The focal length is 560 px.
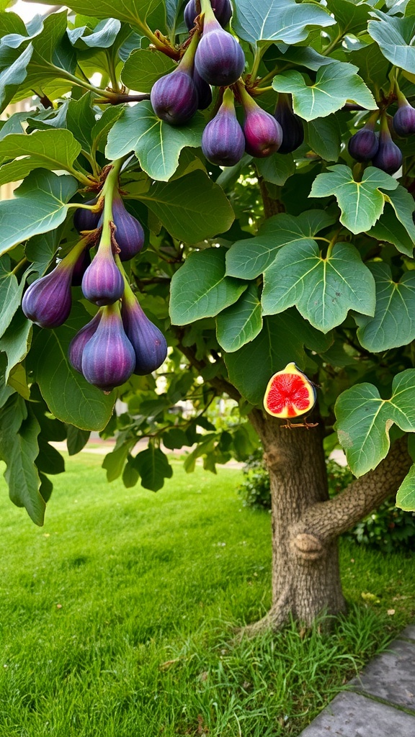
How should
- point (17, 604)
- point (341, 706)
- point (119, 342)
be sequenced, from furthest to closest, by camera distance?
point (17, 604) > point (341, 706) > point (119, 342)

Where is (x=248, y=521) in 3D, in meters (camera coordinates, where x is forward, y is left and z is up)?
(4.59, -0.34, -1.25)

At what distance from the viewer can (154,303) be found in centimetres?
191

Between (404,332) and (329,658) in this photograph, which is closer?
(404,332)

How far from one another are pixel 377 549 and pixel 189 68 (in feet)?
12.4

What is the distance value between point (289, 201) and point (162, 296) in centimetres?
84

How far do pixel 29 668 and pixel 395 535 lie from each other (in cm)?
252

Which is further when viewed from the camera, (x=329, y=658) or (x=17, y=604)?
(x=17, y=604)

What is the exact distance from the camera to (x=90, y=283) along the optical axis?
670mm

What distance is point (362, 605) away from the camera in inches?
105

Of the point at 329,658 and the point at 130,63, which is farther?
the point at 329,658

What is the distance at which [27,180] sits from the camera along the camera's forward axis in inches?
32.7

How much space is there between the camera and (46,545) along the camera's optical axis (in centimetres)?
403

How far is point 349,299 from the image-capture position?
2.91ft

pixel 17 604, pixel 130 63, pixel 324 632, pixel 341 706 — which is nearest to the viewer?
pixel 130 63

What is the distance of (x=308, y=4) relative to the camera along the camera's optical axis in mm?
873

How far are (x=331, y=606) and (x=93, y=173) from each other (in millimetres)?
2131

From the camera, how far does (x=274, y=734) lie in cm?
184

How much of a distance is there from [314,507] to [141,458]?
0.73 meters

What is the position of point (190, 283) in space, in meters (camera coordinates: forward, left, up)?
(0.95, 0.03, 0.14)

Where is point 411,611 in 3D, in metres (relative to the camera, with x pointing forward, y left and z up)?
(2.77, -1.01, -1.20)

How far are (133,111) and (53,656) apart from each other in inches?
90.3

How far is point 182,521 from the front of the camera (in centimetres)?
459
